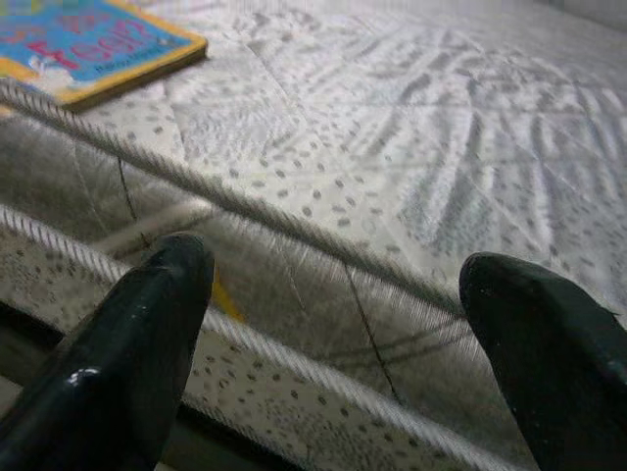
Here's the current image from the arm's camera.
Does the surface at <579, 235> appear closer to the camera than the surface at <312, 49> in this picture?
Yes
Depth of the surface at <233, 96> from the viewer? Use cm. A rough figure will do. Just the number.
32
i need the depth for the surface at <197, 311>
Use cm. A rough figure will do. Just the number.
9
